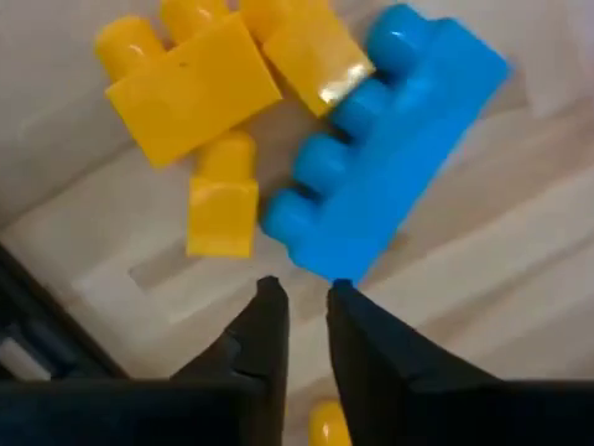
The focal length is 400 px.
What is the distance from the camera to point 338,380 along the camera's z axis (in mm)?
93

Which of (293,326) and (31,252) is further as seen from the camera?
(293,326)

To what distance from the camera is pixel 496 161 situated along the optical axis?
0.231 metres

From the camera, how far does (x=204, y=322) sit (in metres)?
0.239

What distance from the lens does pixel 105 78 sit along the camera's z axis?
183mm

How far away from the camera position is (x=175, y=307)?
232 millimetres

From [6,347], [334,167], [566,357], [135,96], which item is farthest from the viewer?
[566,357]

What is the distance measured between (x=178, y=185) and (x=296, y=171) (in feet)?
0.204

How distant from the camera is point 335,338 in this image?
93mm

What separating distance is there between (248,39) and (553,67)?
0.537 ft

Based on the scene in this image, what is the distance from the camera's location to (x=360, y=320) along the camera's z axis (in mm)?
80

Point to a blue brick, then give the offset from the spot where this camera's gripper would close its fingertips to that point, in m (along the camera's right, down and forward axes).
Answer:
(383, 156), offset (0.036, -0.050, 0.075)

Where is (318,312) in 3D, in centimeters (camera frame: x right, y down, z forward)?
(1.3, 5.5, 24.9)

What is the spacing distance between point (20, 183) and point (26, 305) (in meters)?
0.062

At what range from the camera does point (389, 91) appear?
0.182 meters

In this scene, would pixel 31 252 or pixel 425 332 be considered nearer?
pixel 31 252

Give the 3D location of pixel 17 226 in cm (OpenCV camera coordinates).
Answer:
(-14.7, 0.2, 20.0)

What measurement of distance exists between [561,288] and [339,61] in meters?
0.216
